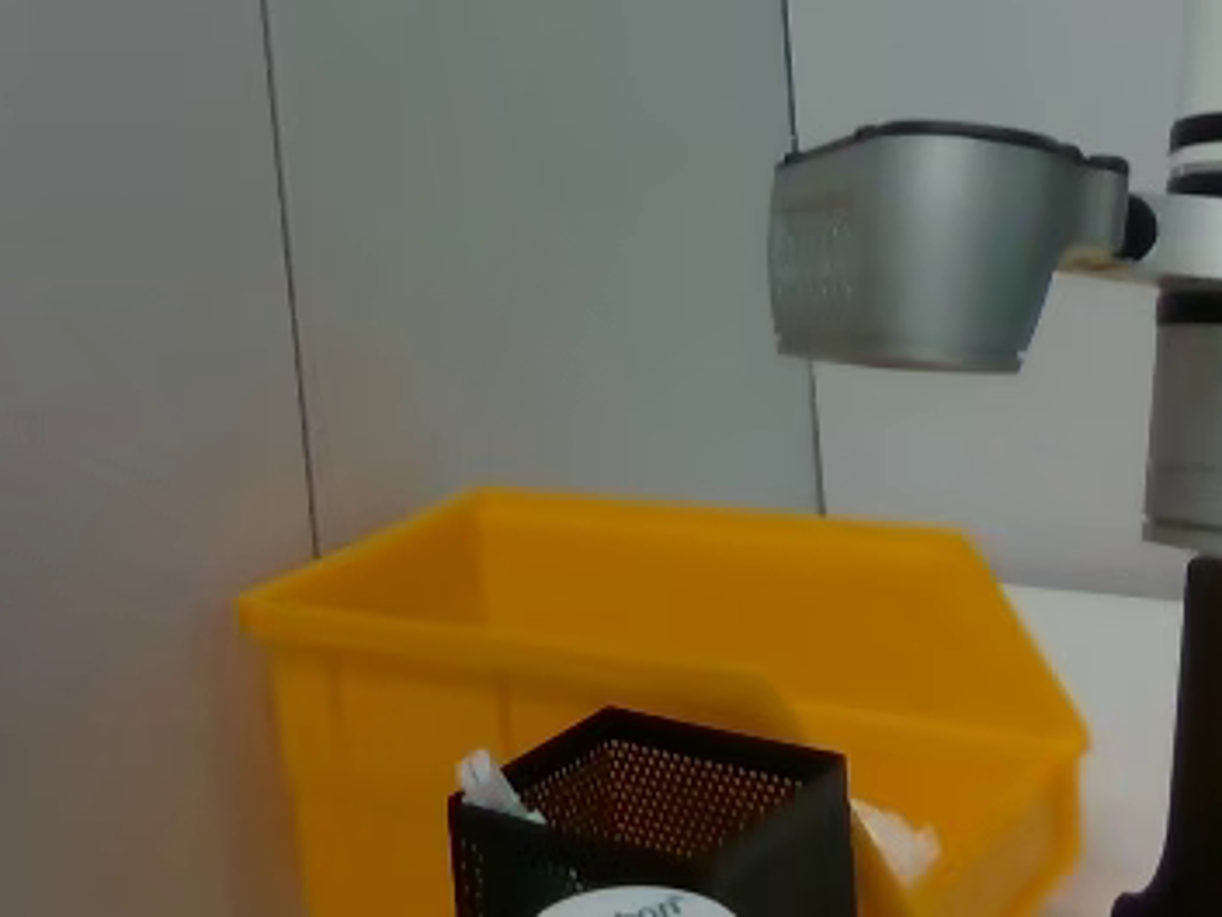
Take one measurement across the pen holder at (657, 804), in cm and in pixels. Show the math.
Physical size ≈ 9.6 cm
Opposite edges: (453, 847), (848, 847)
Apparent size = 848 - 453 = 395 px
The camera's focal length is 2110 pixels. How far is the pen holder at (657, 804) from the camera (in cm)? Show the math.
Depth = focal length · physical size / apparent size = 2110 · 9.6 / 395 = 51.3 cm
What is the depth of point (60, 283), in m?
0.607
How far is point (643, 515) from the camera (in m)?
0.717
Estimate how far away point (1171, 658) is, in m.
0.872
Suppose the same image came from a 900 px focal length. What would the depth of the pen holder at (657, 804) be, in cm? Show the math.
Depth = focal length · physical size / apparent size = 900 · 9.6 / 395 = 21.9 cm
